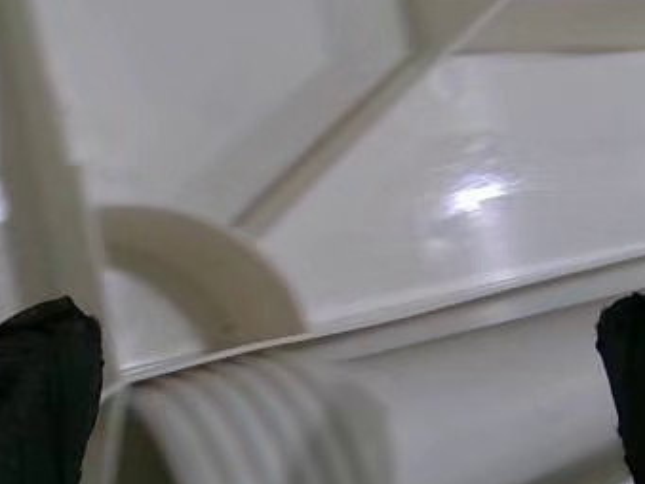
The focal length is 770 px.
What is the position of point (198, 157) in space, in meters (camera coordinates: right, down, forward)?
(-0.023, -0.015, 0.140)

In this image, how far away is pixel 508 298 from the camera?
0.551 feet

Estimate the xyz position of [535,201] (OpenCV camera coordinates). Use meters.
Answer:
(0.049, -0.009, 0.180)

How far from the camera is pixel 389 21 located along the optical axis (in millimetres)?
173

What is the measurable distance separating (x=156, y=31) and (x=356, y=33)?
1.82 inches

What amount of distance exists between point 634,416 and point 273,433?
0.045 metres

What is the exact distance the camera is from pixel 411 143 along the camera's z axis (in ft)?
0.543

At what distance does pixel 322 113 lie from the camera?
0.157 meters

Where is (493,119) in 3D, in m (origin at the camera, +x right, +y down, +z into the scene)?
(0.039, -0.028, 0.180)

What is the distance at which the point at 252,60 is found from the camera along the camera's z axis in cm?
15.2

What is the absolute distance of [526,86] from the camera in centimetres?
18.8

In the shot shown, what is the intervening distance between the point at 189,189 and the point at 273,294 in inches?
0.98

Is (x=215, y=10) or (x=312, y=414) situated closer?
(x=312, y=414)

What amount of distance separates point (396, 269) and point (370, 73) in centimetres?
4.3

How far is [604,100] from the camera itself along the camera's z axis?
0.200 m

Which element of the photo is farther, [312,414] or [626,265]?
[626,265]

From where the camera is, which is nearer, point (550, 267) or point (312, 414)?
point (312, 414)

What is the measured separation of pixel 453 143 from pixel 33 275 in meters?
0.094

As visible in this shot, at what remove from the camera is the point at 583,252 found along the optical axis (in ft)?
0.602

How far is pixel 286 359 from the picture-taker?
112 millimetres

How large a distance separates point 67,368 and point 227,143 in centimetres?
6.9
